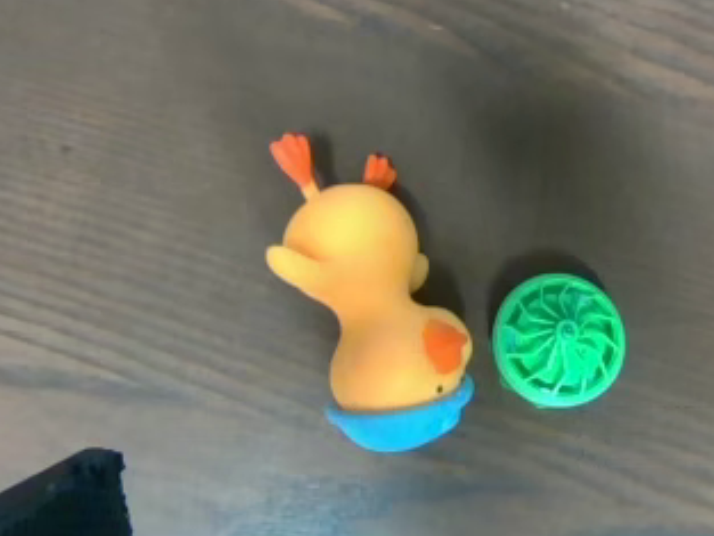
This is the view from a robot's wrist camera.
In a pixel editor, which arrow, right or left, would you hold to drag a marker placed on the orange rubber duck located at column 352, row 261 over to the green ball located at column 560, row 334?
Answer:
right
After a 180-degree roll of the camera about its lens axis, is the green ball located at column 560, row 334 pictured to the left or right of the orange rubber duck located at column 352, row 261?
Answer:
left
